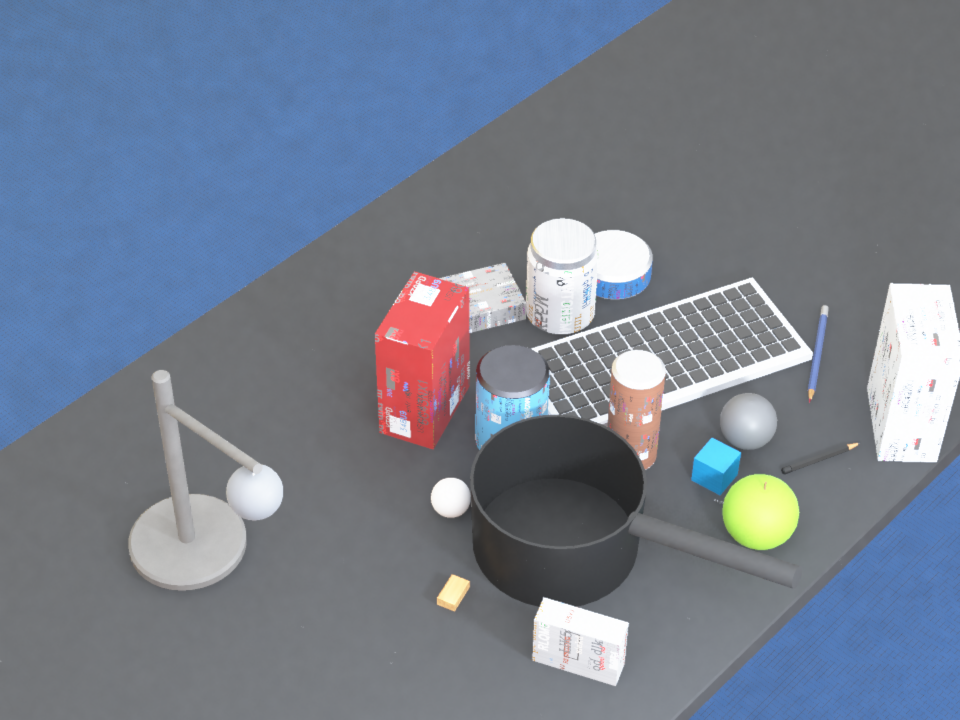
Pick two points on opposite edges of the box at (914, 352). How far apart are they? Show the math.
Physical size ≈ 18.4 cm
Opposite edges: (911, 460), (916, 284)
Apparent size = √((916 - 911)² + (460 - 284)²) = 176 px
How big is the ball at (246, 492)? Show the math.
Physical size ≈ 4.8 cm
Opposite edges: (226, 492), (282, 492)
Apparent size = 282 - 226 = 56 px
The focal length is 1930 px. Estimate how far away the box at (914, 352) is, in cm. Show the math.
Depth = focal length · physical size / apparent size = 1930 · 18.4 / 176 = 201.8 cm
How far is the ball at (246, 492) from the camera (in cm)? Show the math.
Depth = focal length · physical size / apparent size = 1930 · 4.8 / 56 = 165.4 cm
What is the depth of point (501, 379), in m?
1.93
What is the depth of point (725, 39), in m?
2.50
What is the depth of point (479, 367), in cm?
193.8
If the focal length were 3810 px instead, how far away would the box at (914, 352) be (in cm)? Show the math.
Depth = focal length · physical size / apparent size = 3810 · 18.4 / 176 = 398.3 cm
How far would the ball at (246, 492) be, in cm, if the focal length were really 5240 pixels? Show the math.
Depth = focal length · physical size / apparent size = 5240 · 4.8 / 56 = 449.1 cm
